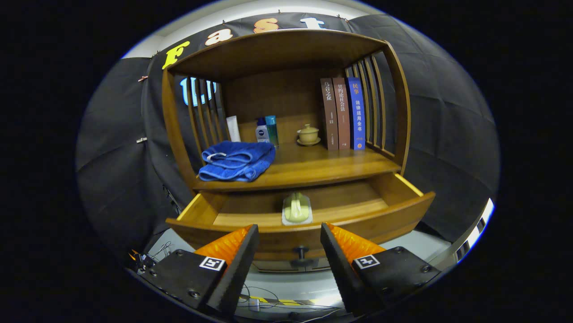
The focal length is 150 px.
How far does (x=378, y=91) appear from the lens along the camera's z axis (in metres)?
0.313

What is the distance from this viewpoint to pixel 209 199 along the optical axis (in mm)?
357

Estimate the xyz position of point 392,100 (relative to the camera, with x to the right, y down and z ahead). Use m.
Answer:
(0.674, -0.501, 0.684)

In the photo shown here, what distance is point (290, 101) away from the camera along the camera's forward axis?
0.541 meters

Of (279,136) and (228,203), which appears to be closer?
(228,203)

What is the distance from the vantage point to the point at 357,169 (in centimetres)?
31.6

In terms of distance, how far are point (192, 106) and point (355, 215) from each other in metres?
0.554

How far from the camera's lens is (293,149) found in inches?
20.39

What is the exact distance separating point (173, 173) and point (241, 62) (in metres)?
1.217

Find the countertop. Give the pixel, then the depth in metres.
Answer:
[322,163], 0.372 metres

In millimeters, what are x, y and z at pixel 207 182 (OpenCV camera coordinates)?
(-213, 45, 337)

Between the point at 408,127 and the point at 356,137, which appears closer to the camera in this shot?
the point at 408,127

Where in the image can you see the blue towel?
(236,160)

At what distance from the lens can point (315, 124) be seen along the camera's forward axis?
0.581m

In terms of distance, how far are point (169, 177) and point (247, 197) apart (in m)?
1.102

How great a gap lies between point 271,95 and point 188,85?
0.340m

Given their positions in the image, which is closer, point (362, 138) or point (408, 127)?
point (408, 127)

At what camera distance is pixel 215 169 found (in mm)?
341

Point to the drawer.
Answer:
(313,224)

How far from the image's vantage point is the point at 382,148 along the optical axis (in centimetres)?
36.7
